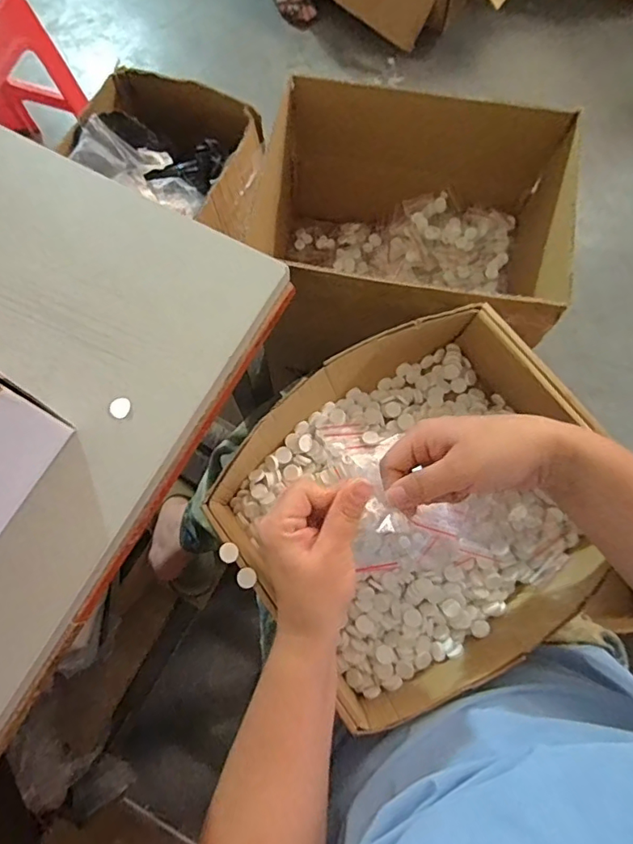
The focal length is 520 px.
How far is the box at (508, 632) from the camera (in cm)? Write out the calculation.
Edges: (244, 563), (541, 361)
Physical span ≈ 29.5 cm
Span in pixels = √((541 - 244)² + (563 - 361)²) = 359 px
Depth = focal length · physical span / span in pixels = 520 · 29.5 / 359 = 42.7 cm
